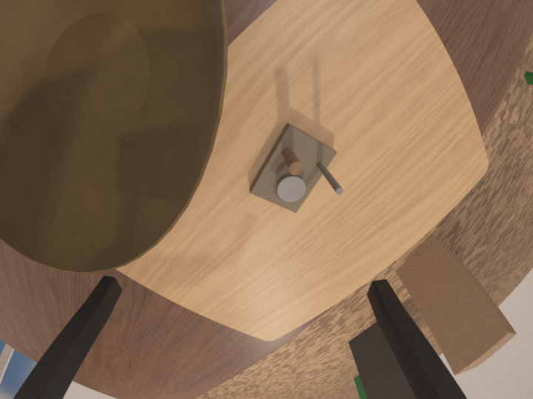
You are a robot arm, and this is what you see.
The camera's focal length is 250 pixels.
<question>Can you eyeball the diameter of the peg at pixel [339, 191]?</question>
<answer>0.006 m</answer>
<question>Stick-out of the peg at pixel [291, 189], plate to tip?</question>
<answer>0.009 m</answer>
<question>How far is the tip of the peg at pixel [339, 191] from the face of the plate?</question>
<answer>0.051 m</answer>
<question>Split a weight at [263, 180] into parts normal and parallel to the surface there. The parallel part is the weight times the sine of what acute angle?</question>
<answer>0°</answer>
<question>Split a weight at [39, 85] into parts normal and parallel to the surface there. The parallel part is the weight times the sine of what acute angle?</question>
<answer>36°</answer>
